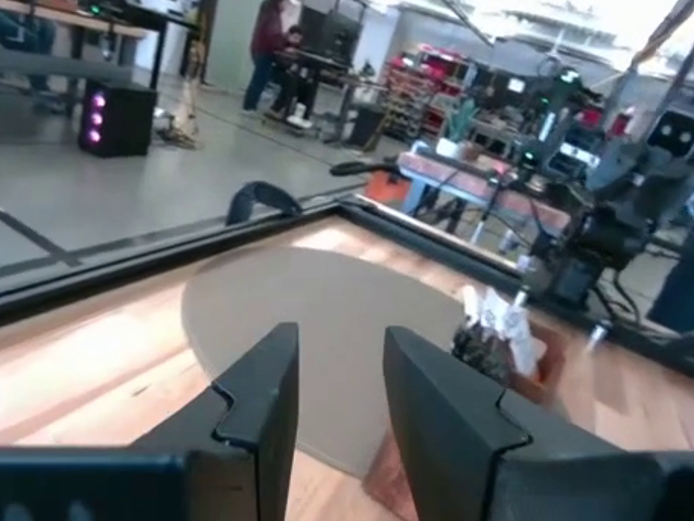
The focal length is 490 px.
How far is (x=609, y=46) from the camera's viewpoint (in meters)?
4.137

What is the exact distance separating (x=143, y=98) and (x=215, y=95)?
5.953ft

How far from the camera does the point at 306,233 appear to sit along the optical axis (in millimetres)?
668

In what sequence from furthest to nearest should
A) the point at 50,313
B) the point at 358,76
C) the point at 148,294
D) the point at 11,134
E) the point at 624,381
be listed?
the point at 358,76
the point at 11,134
the point at 624,381
the point at 148,294
the point at 50,313

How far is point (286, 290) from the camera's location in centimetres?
49.8

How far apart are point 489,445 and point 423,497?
28mm

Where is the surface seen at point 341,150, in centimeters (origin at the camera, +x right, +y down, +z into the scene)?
(-6.4, -103.1, 463.4)

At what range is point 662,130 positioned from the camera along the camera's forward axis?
0.519 meters

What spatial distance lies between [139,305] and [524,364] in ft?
1.040

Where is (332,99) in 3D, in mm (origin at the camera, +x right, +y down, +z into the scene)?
(-157, -1578, 4860)

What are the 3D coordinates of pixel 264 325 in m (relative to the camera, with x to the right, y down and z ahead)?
(-0.074, 0.057, 0.428)

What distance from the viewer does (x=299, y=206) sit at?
67.8cm

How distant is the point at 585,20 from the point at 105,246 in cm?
404.8

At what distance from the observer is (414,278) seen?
64.5 centimetres

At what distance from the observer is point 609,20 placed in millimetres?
4045

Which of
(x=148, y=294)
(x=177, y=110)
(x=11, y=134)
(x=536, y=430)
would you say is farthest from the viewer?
(x=177, y=110)

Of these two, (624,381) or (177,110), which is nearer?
(624,381)

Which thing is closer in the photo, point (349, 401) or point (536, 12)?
point (349, 401)

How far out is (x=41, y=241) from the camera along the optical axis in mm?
1997

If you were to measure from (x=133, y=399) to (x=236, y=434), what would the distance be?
0.280m

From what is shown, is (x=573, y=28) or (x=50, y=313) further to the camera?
(x=573, y=28)

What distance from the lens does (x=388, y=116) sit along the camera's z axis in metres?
4.521

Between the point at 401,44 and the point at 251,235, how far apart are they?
4552 mm
